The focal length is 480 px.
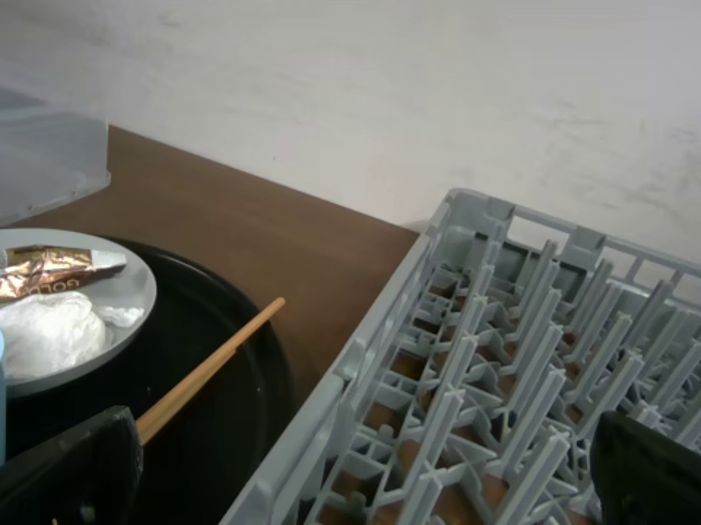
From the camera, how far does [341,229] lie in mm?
605

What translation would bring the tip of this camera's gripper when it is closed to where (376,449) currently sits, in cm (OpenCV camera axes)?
(1.4, 8.2, 19.8)

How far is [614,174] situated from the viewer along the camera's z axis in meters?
0.536

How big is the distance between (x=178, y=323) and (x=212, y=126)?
410 mm

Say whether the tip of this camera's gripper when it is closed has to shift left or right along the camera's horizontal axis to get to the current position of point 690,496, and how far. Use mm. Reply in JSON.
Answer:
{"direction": "right", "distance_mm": 47}

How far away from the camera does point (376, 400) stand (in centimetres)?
34.3

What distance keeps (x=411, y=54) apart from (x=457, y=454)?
459mm

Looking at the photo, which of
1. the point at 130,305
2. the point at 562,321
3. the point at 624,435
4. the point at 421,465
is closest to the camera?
the point at 624,435

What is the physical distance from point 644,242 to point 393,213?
31.1 cm

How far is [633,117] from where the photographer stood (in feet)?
1.666

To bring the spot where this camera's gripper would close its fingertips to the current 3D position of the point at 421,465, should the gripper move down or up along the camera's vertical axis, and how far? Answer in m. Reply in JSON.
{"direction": "down", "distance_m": 0.077}

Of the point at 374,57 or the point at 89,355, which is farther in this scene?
the point at 374,57

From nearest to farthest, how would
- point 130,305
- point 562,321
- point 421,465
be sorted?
point 421,465, point 130,305, point 562,321

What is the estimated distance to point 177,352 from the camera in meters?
0.351

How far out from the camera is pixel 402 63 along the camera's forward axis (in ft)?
1.876

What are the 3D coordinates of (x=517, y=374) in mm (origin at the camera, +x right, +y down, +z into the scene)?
(140, 93, 391)

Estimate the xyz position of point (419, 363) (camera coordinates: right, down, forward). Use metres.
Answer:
(0.057, 0.083, 0.388)

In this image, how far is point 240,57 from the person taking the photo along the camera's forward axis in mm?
643

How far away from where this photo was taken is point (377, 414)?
1.089 feet

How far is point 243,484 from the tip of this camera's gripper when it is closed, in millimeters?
206

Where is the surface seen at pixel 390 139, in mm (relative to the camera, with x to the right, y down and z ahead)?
(53, -160, 614)

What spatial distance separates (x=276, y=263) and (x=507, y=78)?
0.336 meters

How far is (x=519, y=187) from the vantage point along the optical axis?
58.0 cm

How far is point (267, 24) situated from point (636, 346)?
1.879ft

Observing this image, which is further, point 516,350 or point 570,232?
point 570,232

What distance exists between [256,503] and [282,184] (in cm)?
57.2

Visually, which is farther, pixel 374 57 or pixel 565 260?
pixel 374 57
